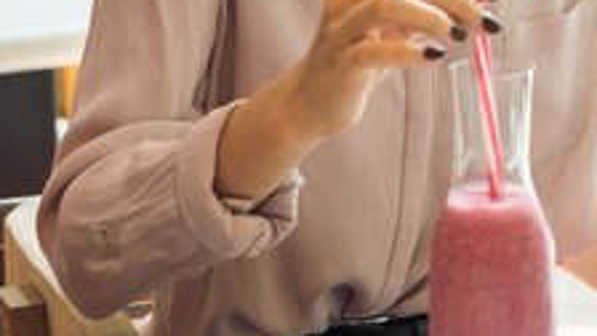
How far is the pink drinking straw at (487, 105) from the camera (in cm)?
136.7
